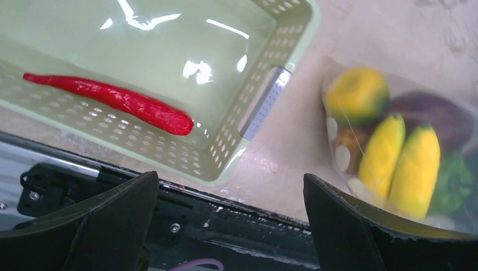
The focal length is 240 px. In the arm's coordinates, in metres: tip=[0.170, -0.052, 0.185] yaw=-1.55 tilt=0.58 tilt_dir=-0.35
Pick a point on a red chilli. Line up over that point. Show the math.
Red chilli: at (166, 118)
Spot straight below the gripper: (203, 114)
Gap right in the picture ≈ -0.045 m
Gap up in the picture ≈ 0.003 m
Picture right, in the arm's axes = (cos(yaw), sin(yaw)) = (cos(-1.55), sin(-1.55)) = (0.021, -1.000)
Picture up, in the arm's axes = (-sin(yaw), cos(yaw)) = (1.000, 0.021)
Move = gap right × picture right + gap up × picture up = -0.045 × (0.021, -1.000) + 0.003 × (1.000, 0.021) = (0.002, 0.045) m
Goal = tip + move = (0.170, -0.052) + (0.002, 0.045) = (0.172, -0.007) m
Distance to move = √(0.002² + 0.045²) = 0.045 m
Lined up already (within 0.02 m)? 0.045 ≥ 0.02, so no
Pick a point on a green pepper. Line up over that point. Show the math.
Green pepper: at (450, 177)
Spot straight below the gripper: (203, 114)
Gap right in the picture ≈ 0.205 m
Gap up in the picture ≈ -0.031 m
Picture right, in the arm's axes = (cos(yaw), sin(yaw)) = (cos(-1.55), sin(-1.55)) = (0.021, -1.000)
Picture up, in the arm's axes = (-sin(yaw), cos(yaw)) = (1.000, 0.021)
Move = gap right × picture right + gap up × picture up = 0.205 × (0.021, -1.000) + (-0.031) × (1.000, 0.021) = (-0.027, -0.206) m
Goal = tip + move = (0.170, -0.052) + (-0.027, -0.206) = (0.143, -0.258) m
Distance to move = √((-0.027)² + (-0.206)²) = 0.208 m
Lined up already (within 0.02 m)? 0.208 ≥ 0.02, so no
